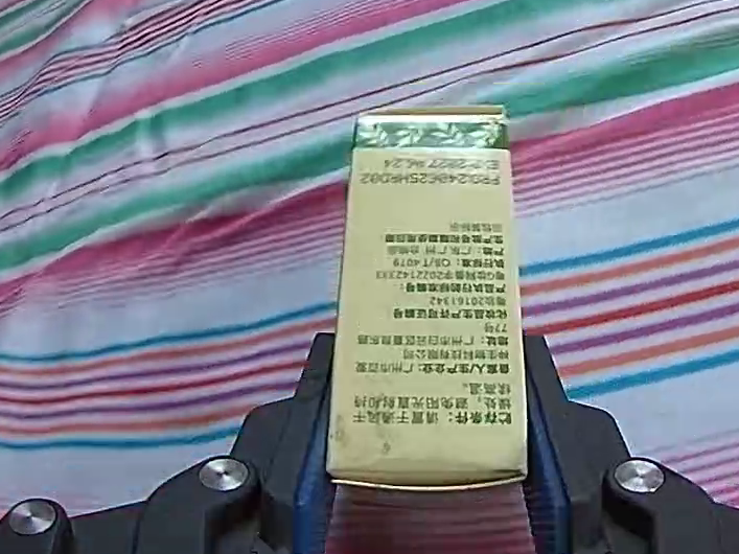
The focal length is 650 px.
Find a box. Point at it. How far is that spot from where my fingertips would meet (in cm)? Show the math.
Where the fingertips would meet: at (430, 360), depth ≈ 12.9 cm
Box: at (429, 366), depth ≈ 10.9 cm
Ahead = object depth − fingertip depth = 10.9 − 12.9 = -2.0 cm
Right of the fingertips ≈ 0.0 cm
Down from the fingertips ≈ -0.5 cm
Total distance = √(ahead² + right² + down²) = √((-2.0)² + 0.0² + (-0.5)²) = 2.1 cm
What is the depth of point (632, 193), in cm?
14.8
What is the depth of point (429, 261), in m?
0.122
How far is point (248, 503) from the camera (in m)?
0.084
